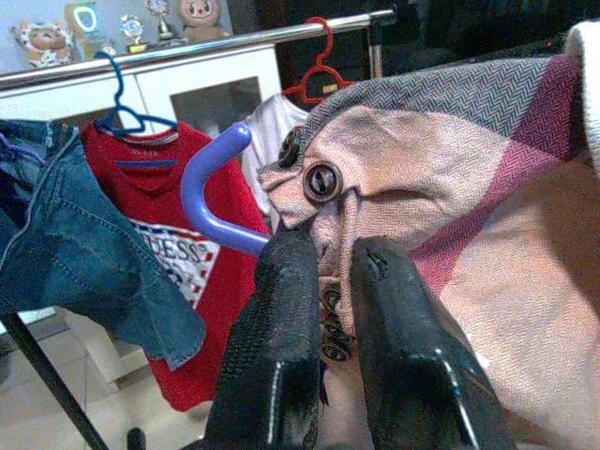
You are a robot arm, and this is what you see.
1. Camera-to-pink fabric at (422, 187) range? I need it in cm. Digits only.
9.2
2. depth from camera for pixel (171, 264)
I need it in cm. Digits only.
66.0
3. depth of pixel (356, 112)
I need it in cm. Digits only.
9.4
